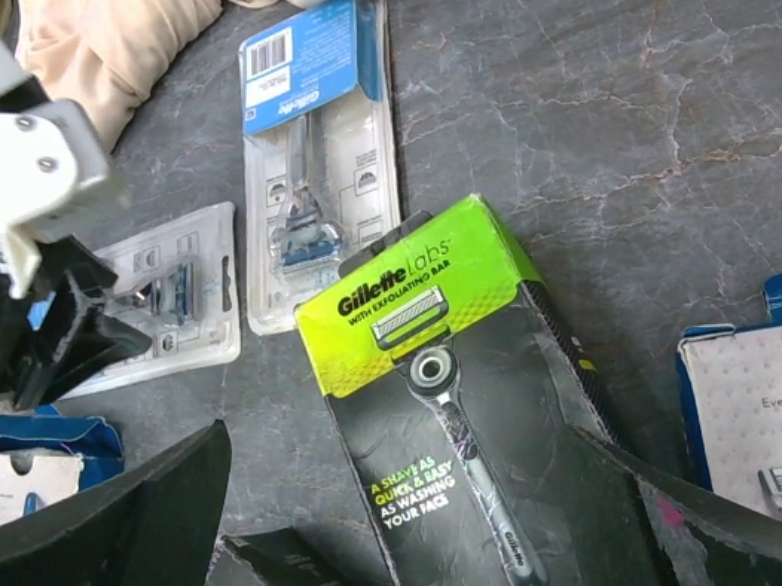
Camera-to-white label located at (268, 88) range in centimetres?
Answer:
34.4
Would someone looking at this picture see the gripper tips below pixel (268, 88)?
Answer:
yes
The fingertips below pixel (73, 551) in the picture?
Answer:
no
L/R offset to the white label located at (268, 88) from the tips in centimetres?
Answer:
left 7.4
